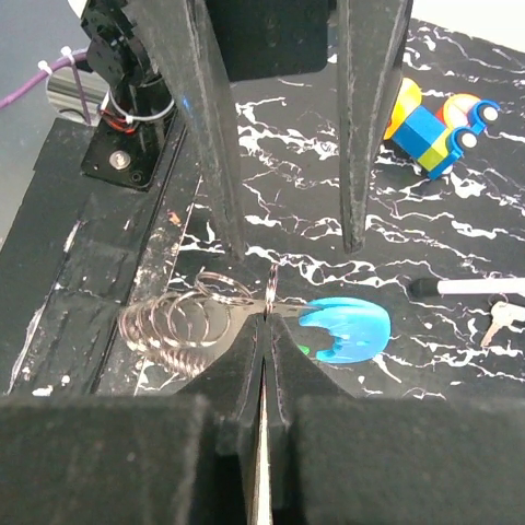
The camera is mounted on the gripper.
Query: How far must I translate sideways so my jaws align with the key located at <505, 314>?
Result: 24.6 cm right, more or less.
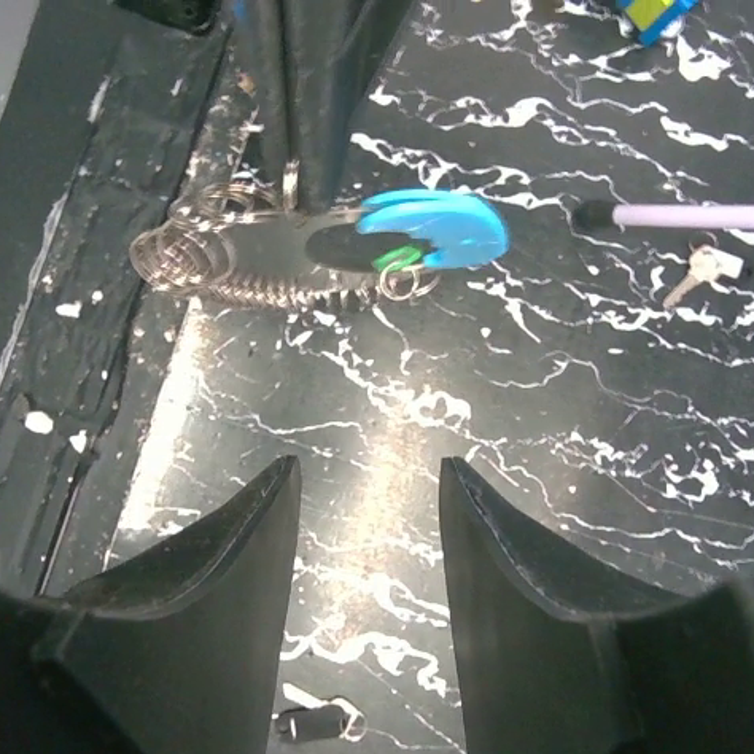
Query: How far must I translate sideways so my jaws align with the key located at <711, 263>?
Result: 24.5 cm right, more or less.
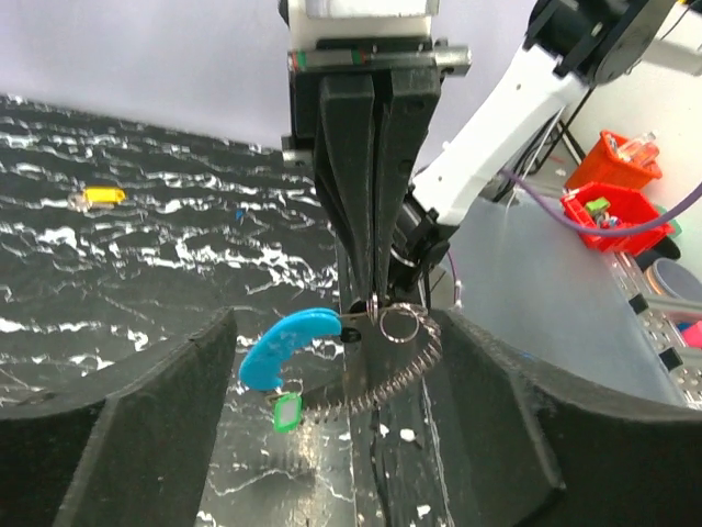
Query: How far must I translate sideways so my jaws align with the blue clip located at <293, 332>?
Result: 2.8 cm left, more or less.
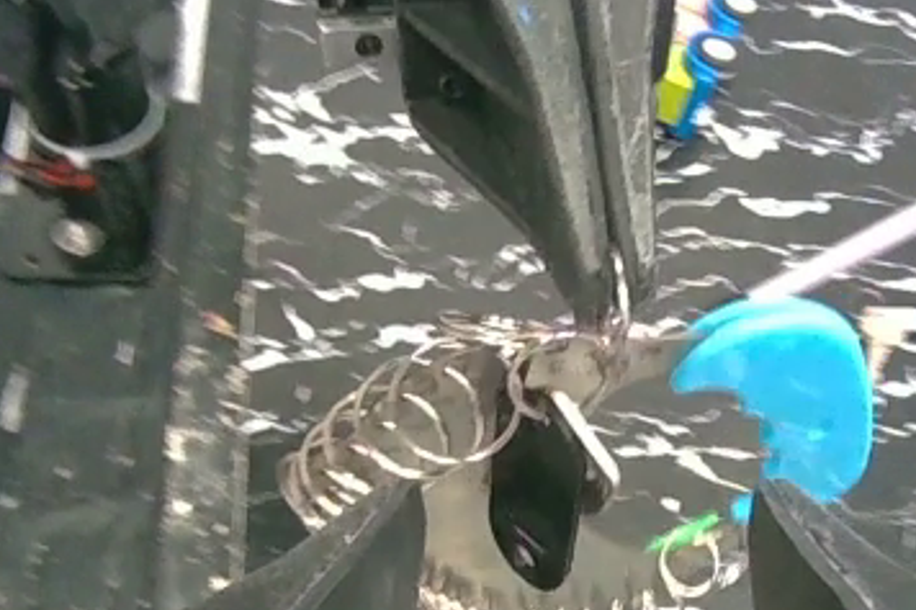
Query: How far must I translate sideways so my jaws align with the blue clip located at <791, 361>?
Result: 3.4 cm right, more or less.
